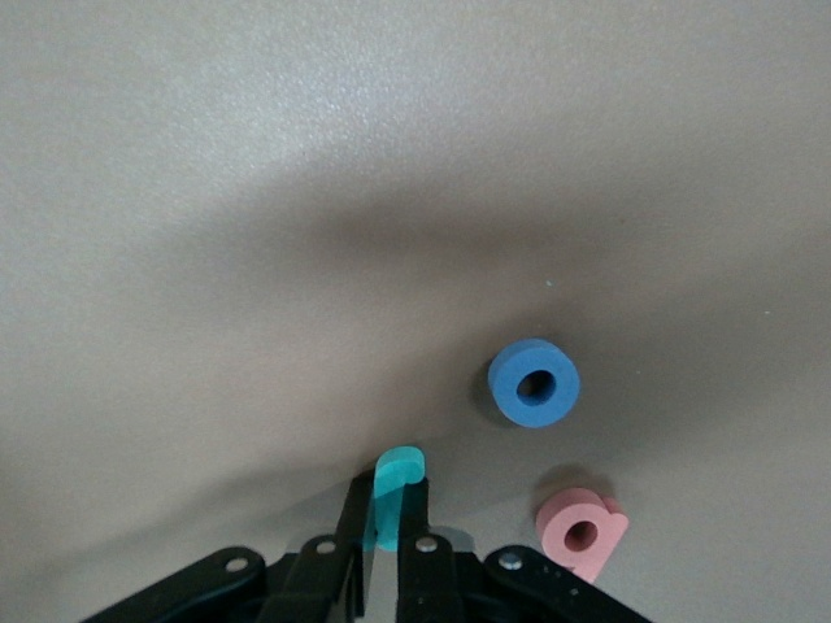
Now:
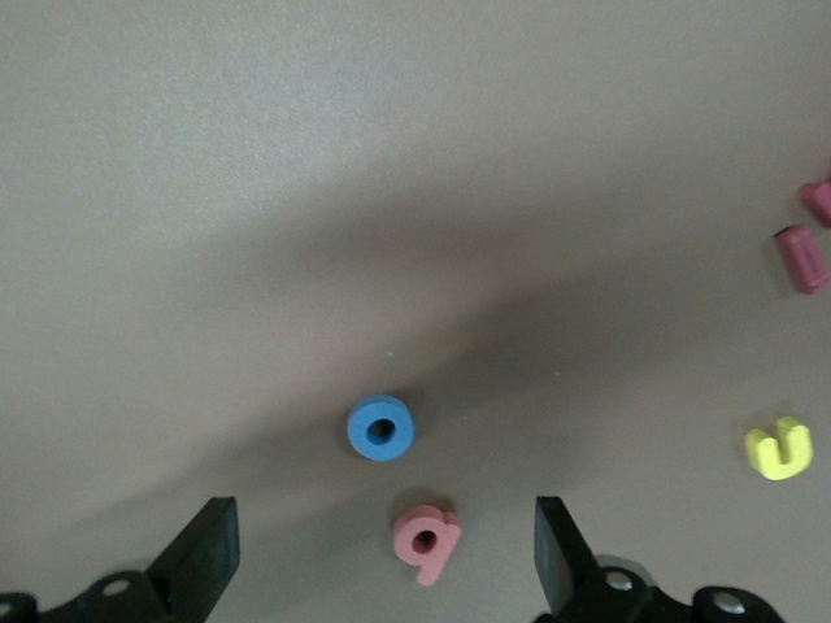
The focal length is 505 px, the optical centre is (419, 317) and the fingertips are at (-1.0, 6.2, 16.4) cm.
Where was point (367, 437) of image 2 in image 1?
[518, 395]
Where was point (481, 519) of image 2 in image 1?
[647, 508]
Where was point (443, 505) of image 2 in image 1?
[602, 489]
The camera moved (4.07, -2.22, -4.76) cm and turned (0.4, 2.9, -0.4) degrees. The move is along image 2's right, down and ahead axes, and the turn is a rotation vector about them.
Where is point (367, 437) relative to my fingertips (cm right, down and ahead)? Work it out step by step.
In image 1: (518, 395)
Lens distortion: small
Without the rotation = (518, 395) rotated by (-0.4, -2.9, 0.4) degrees = (491, 399)
Disparity in x = 491 - 367 = 124 px
Pixels from centre = 491 - 419 = 72 px
Depth = (focal length * move right - pixels from centre * move ahead) / disparity = (505 * 4.07 - 72 * (-4.76)) / 124 = (2055.35 - (-342.72)) / 124 = 2398.07 / 124 = 19.3 cm
Right of the camera = (x - centre x) * depth / focal length = (367 - 419) * 19.3 / 505 = -2.0 cm
Down from the camera = (y - centre y) * depth / focal length = (437 - 317) * 19.3 / 505 = 4.6 cm
Offset = (right, down, depth) - fingertips = (-2.0, 4.6, 19.3) - (-1.0, 6.2, 16.4) = (-1.0, -1.6, 2.9) cm
Would the fingertips close on that exact spot? no
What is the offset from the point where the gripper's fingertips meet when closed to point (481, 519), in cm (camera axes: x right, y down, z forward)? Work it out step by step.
In image 1: (647, 508)
Lens distortion: small
Without the rotation = (647, 508) rotated by (-0.4, -2.9, 0.4) degrees = (616, 509)
Disparity in x = 616 - 481 = 135 px
Pixels from centre = 616 - 419 = 197 px
Depth = (focal length * move right - pixels from centre * move ahead) / disparity = (505 * 4.07 - 197 * (-4.76)) / 135 = (2055.35 - (-937.72)) / 135 = 2993.07 / 135 = 22.2 cm
Right of the camera = (x - centre x) * depth / focal length = (481 - 419) * 22.2 / 505 = 2.7 cm
Down from the camera = (y - centre y) * depth / focal length = (519 - 317) * 22.2 / 505 = 8.9 cm
Offset = (right, down, depth) - fingertips = (2.7, 8.9, 22.2) - (-1.0, 6.2, 16.4) = (3.7, 2.7, 5.8) cm
Would the fingertips close on that exact spot? no
